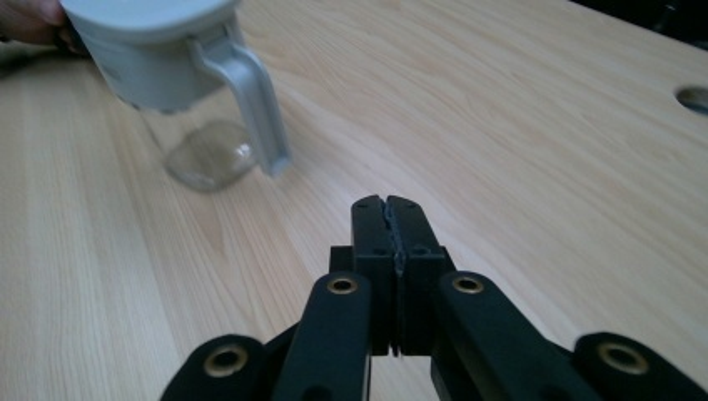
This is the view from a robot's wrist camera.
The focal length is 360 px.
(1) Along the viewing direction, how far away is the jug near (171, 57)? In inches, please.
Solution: 7.0 inches
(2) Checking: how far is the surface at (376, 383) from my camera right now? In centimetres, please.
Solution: 17.2 centimetres
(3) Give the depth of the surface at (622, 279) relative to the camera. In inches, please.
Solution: 8.0 inches
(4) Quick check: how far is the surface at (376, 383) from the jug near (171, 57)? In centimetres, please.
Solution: 18.7 centimetres
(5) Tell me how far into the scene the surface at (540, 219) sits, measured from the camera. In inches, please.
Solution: 9.1 inches
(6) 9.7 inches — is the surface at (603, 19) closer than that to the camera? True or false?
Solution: false
